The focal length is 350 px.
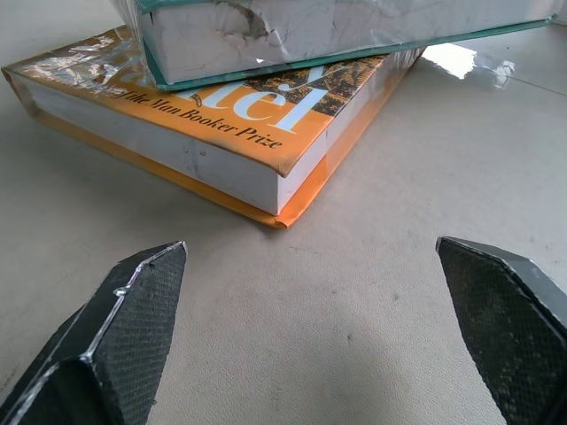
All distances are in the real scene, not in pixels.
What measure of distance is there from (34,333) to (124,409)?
0.07 metres

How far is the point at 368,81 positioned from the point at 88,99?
0.13 metres

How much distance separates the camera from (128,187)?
16.4cm

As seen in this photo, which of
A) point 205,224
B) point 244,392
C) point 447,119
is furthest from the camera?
point 447,119

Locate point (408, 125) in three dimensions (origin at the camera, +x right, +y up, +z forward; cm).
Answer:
(7.5, 4.9, 19.7)

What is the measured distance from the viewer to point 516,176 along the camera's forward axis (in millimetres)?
169

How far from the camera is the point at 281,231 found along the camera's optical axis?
0.14 metres

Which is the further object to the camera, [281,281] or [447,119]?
[447,119]

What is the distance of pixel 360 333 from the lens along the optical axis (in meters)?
0.12

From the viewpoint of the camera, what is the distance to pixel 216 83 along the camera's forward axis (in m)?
0.16

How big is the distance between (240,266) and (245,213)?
0.067ft

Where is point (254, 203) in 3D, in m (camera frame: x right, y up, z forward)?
(-0.009, 0.003, 0.132)

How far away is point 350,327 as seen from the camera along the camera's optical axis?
0.382 ft

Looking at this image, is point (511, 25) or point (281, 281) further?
point (511, 25)

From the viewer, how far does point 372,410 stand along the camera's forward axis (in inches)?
3.91

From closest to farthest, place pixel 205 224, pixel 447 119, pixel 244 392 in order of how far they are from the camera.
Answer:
pixel 244 392 < pixel 205 224 < pixel 447 119

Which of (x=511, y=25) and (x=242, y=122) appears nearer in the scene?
(x=242, y=122)

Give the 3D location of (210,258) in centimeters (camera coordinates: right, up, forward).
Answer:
(-2.6, -1.8, 13.6)

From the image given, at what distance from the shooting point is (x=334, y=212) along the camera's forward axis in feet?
0.49

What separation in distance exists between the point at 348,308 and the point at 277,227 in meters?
0.04

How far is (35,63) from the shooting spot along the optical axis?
0.571 ft

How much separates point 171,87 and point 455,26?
0.15 meters

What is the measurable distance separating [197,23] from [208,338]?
0.12 meters
